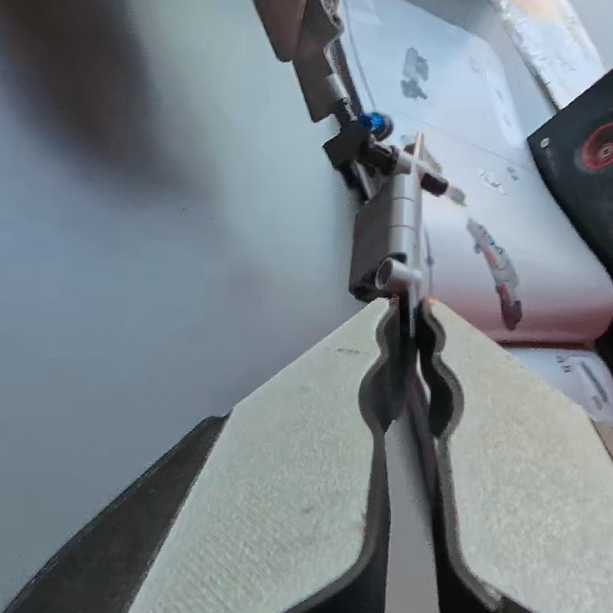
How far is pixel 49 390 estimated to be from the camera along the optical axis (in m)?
0.169

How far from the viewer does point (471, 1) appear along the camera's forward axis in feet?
1.239

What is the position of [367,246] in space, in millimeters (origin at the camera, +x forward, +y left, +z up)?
(150, -16, 14)

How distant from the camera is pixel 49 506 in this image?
0.157m

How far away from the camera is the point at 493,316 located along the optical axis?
242mm

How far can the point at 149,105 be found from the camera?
224mm

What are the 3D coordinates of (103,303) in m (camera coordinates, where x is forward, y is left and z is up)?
(0.186, 0.055, -0.001)

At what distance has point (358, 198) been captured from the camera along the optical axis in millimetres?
256

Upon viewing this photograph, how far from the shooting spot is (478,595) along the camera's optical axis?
0.211 ft

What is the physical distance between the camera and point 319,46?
197mm

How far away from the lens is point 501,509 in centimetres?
7.5
